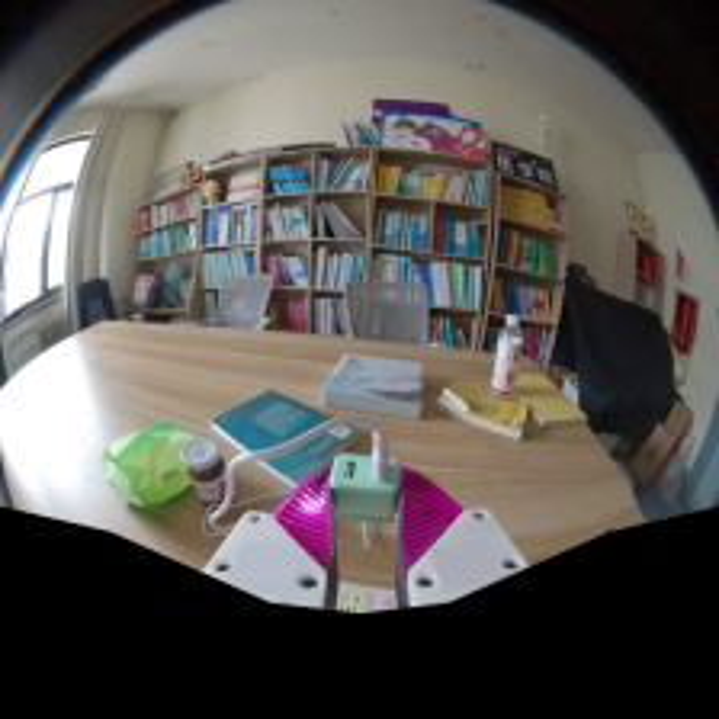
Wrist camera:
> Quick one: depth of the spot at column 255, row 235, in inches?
Around 74.9 inches
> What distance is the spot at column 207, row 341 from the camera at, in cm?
Around 95.5 centimeters
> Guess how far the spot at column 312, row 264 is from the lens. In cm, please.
Around 190.5 centimeters
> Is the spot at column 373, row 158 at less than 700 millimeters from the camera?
No
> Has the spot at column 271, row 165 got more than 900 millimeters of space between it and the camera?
Yes
